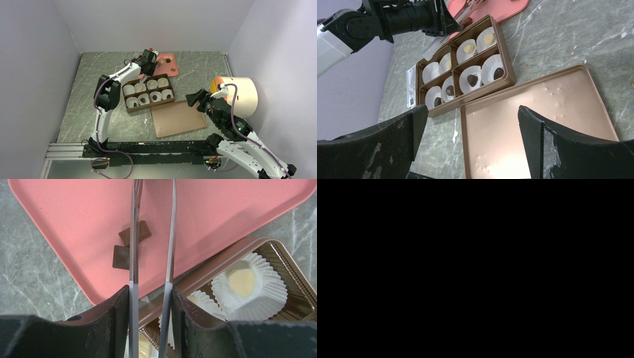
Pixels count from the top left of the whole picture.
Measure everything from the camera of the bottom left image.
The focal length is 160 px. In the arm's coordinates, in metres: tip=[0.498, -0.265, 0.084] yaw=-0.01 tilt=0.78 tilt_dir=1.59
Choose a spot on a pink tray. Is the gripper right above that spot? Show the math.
Pink tray: pixel (232, 208)
Spot straight below the gripper: (155, 277)
Gap right in the image ≈ 0.091 m
Gap up in the image ≈ 0.085 m
Image right, in the arm's axes = (cos(yaw), sin(yaw)) = (cos(-0.01), sin(-0.01)) = (1.000, -0.010)
Image up, in the arm's axes = (-sin(yaw), cos(yaw)) = (0.010, 1.000)
Move = gap right × image right + gap up × image up = 0.091 × (1.000, -0.010) + 0.085 × (0.010, 1.000) = (0.092, 0.084) m
Goal = tip + move = (0.498, -0.265) + (0.092, 0.084) = (0.590, -0.181) m
Distance to move = √(0.092² + 0.084²) = 0.125 m
Lined up (within 0.02 m)? 0.125 ≥ 0.02, so no
